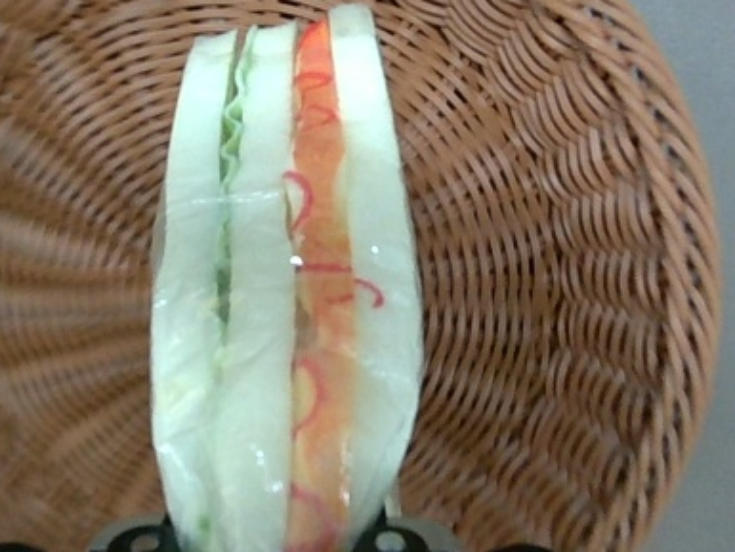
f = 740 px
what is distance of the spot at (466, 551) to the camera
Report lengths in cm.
26.7 centimeters from the camera.
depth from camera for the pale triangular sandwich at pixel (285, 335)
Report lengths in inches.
Looks like 5.5 inches.
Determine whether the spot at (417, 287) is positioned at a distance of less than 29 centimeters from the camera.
yep
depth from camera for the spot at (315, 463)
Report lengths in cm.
About 13.0 centimeters from the camera.
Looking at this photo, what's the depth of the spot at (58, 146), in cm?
Roughly 25.4 centimeters.
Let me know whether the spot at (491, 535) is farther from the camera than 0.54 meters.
nope
